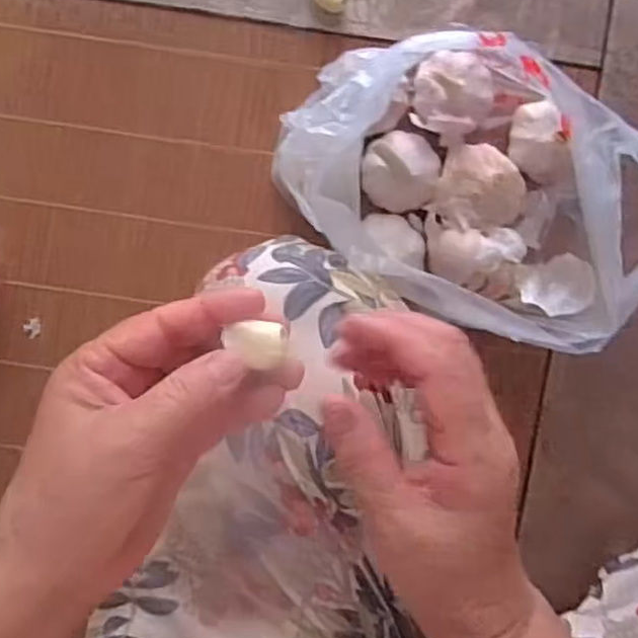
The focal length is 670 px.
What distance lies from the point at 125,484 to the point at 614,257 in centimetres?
32.0

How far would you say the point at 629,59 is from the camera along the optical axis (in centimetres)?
46.1

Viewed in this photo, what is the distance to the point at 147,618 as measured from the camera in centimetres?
39.9

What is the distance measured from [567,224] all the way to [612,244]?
37 mm

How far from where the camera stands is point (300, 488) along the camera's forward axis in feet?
1.207

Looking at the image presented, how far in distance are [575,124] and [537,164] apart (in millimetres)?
59

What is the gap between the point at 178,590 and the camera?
1.277 feet

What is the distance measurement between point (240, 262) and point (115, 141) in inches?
6.04

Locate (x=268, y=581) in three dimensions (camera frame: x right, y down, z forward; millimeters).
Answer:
(-27, 135, 373)

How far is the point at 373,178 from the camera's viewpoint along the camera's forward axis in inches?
17.87

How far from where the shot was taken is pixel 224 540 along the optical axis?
0.376m

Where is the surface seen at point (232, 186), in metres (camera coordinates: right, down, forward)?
(-0.063, -0.098, 0.473)

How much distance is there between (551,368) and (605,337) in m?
0.082

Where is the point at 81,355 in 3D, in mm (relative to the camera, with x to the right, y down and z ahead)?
(-98, 14, 277)

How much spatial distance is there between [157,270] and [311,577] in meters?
0.231

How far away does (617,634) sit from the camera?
0.460 meters

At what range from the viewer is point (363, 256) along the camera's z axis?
0.404m

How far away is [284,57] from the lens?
1.493 ft
